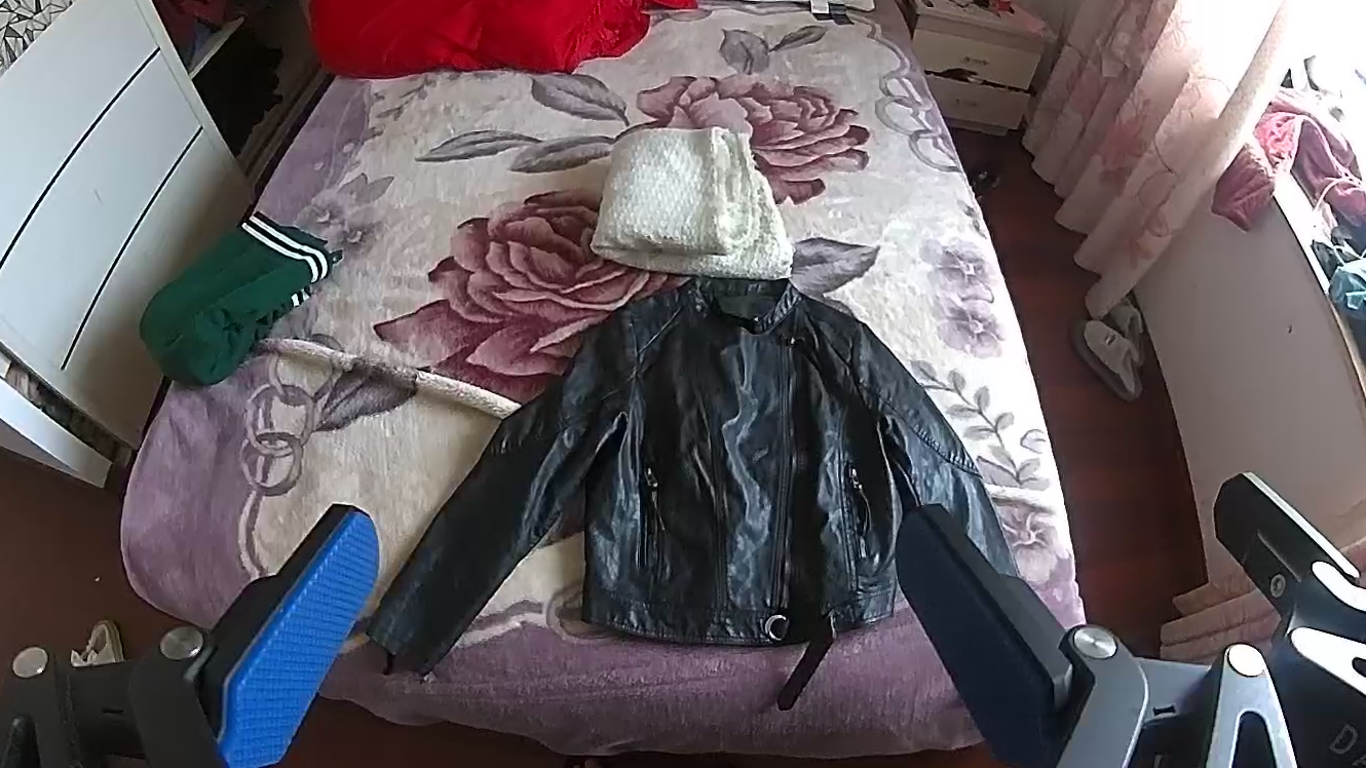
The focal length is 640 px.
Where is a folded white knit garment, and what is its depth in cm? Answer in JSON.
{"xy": [690, 206], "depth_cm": 87.3}
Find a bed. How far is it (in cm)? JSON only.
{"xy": [218, 478], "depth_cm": 75.5}
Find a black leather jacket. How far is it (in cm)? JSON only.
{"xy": [731, 448], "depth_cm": 71.6}
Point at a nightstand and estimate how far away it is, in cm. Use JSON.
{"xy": [978, 47], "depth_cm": 141.1}
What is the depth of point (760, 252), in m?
0.858
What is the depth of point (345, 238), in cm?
97.3
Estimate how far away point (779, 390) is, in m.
0.773
